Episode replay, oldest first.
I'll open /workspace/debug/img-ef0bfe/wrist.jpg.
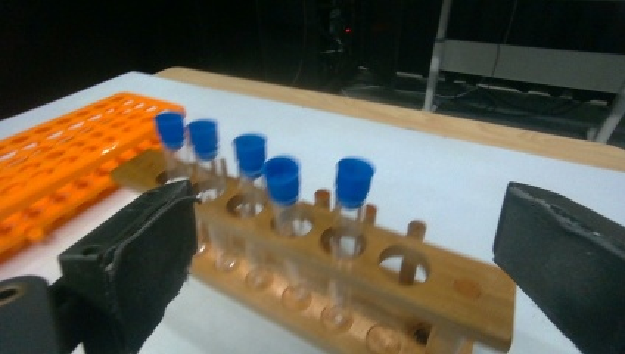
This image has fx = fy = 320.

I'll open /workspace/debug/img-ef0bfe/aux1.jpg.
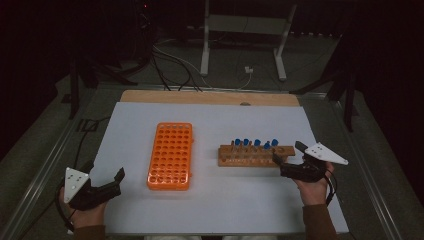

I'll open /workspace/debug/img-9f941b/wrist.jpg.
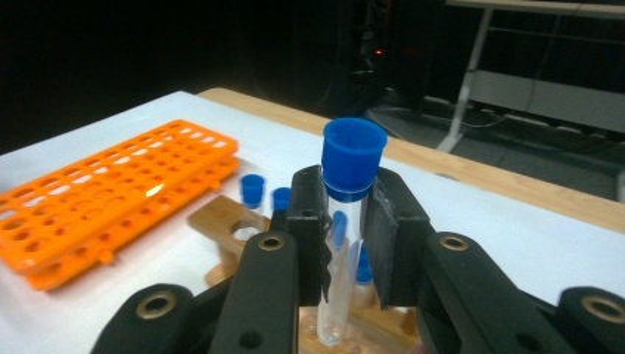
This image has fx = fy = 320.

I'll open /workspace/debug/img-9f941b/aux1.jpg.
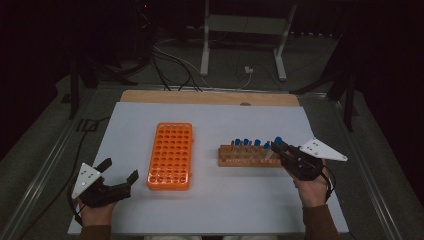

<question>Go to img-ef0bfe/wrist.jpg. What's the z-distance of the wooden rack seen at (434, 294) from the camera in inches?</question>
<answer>around 5.2in</answer>
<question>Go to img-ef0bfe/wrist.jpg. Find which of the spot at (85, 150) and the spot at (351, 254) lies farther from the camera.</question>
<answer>the spot at (85, 150)</answer>
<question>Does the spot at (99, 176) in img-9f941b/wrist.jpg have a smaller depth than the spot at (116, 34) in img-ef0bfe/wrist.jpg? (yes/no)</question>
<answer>yes</answer>
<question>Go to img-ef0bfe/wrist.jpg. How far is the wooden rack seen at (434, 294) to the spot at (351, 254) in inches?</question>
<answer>around 1.5in</answer>
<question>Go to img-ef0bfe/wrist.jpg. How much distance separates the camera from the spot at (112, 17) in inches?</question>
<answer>around 48.5in</answer>
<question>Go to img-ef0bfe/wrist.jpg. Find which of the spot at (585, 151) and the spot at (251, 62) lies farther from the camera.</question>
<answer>the spot at (251, 62)</answer>
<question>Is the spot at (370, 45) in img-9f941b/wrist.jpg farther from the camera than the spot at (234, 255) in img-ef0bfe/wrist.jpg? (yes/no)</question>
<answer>yes</answer>
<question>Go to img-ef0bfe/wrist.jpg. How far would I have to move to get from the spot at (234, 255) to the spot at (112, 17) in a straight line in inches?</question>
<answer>around 55.1in</answer>
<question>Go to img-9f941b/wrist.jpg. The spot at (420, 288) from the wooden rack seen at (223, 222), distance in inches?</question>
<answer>around 7.3in</answer>
